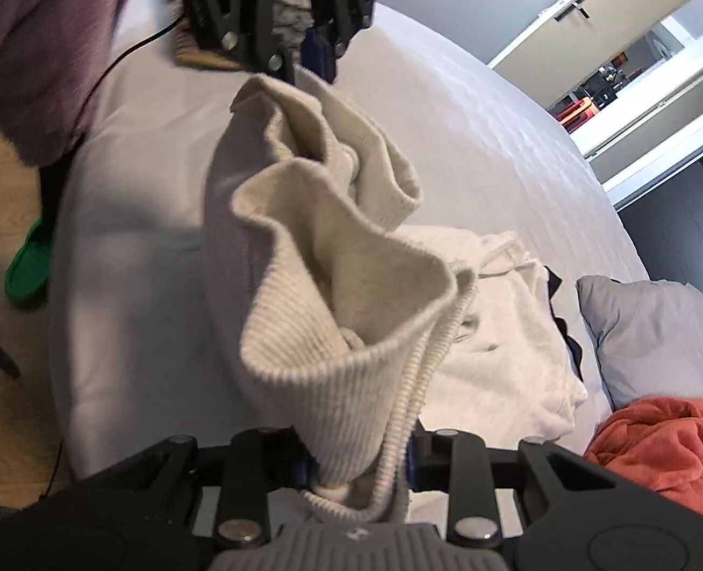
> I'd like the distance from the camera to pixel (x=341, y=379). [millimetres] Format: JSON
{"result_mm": 77}
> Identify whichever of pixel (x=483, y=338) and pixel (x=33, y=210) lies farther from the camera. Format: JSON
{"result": "pixel (x=33, y=210)"}
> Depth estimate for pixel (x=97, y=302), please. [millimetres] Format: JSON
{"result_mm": 248}
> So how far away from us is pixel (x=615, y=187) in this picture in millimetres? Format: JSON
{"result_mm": 2137}
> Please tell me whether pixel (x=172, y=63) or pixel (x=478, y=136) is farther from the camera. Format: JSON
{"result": "pixel (x=478, y=136)"}
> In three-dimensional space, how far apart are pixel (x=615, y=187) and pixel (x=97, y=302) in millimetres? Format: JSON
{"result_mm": 2762}
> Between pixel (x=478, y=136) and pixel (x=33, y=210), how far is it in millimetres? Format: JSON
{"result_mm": 984}
